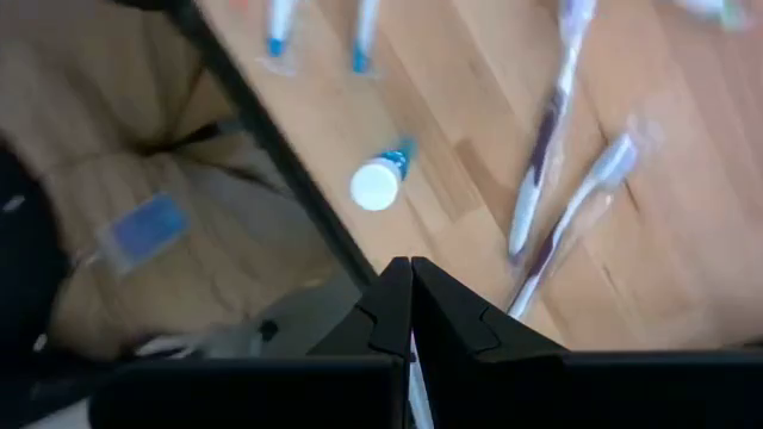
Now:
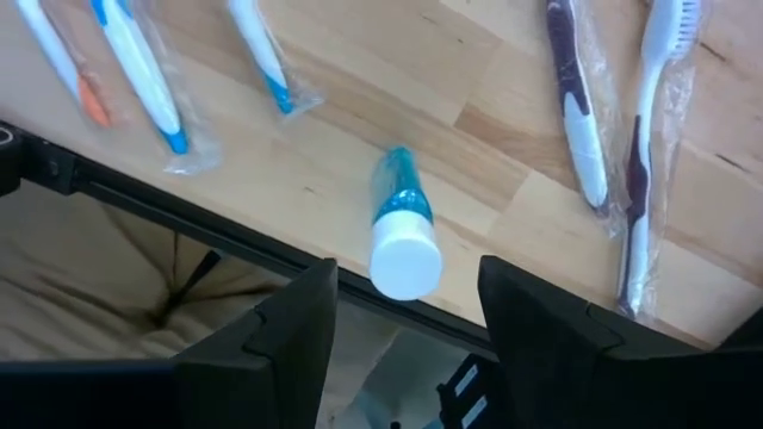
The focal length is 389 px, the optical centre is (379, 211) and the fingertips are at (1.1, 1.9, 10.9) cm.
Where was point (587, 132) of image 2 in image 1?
[530, 198]
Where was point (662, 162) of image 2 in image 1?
[564, 246]
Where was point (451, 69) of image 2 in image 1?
[471, 108]
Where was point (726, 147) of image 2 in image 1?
[612, 264]
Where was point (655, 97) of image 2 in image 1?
[582, 200]
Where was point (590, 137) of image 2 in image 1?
[531, 202]
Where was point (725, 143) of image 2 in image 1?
[612, 261]
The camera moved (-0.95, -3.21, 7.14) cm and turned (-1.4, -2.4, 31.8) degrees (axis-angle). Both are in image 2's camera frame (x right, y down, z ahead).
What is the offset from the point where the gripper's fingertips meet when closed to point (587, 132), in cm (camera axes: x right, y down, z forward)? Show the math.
In image 1: (530, 198)
Lens distortion: small
Without the rotation = (530, 198) rotated by (1.4, 2.4, -31.8) degrees = (516, 105)
Disparity in x = 516 - 587 = -71 px
Pixels from centre = 516 - 379 = 137 px
Depth = (focal length · move right - pixels from centre · move ahead) / disparity = (389 · (-0.95) - 137 · 7.14) / (-71) = (-369.55 - 978.18) / (-71) = -1347.73 / (-71) = 19.0 cm
Right of the camera = (x - centre x) · depth / focal length = (587 - 379) · 19.0 / 389 = 10.2 cm
Down from the camera = (y - centre y) · depth / focal length = (132 - 211) · 19.0 / 389 = -3.9 cm
Offset = (right, down, depth) - fingertips = (10.2, -3.9, 19.0) - (1.1, 1.9, 10.9) = (9.1, -5.8, 8.1) cm
Between the fingers? no
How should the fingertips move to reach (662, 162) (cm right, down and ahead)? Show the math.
In image 1: (564, 246)
Lens distortion: small
Without the rotation = (564, 246) rotated by (1.4, 2.4, -31.8) degrees = (572, 128)
Disparity in x = 572 - 662 = -90 px
Pixels from centre = 572 - 379 = 193 px
Depth = (focal length · move right - pixels from centre · move ahead) / disparity = (389 · (-0.95) - 193 · 7.14) / (-90) = (-369.55 - 1378.02) / (-90) = -1747.57 / (-90) = 19.4 cm
Right of the camera ≈ 14.3 cm
Down from the camera ≈ -2.5 cm
Offset = (right, down, depth) - fingertips = (14.3, -2.5, 19.4) - (1.1, 1.9, 10.9) = (13.2, -4.4, 8.5) cm
Between the fingers? no
